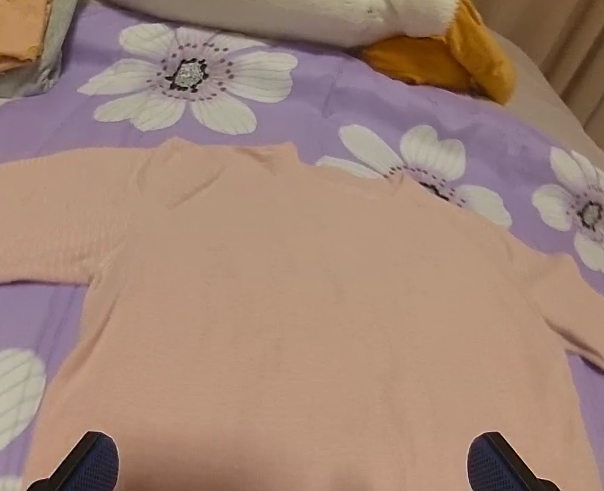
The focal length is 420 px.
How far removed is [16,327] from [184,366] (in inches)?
4.13

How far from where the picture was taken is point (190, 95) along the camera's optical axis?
42.0 cm

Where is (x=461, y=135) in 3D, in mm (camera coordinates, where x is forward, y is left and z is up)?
(478, -195, 141)

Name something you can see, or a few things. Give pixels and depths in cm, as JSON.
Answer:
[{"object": "sweater", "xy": [297, 325], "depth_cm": 24.2}]

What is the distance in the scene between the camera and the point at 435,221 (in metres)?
0.365

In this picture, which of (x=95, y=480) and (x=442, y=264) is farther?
(x=442, y=264)

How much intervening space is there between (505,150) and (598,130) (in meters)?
1.169

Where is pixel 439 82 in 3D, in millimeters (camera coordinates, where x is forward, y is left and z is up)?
(500, -179, 220)

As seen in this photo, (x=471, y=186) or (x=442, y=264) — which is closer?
(x=442, y=264)

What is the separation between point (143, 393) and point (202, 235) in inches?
4.66

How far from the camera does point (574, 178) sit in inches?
19.47

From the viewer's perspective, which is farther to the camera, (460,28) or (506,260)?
(460,28)

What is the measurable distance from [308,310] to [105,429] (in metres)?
0.137

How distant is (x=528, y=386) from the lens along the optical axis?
25.3 centimetres

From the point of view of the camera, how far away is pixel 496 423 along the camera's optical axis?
22.6cm

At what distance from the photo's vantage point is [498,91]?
52.3 cm

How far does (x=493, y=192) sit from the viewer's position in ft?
1.458

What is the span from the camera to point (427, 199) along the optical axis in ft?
1.263
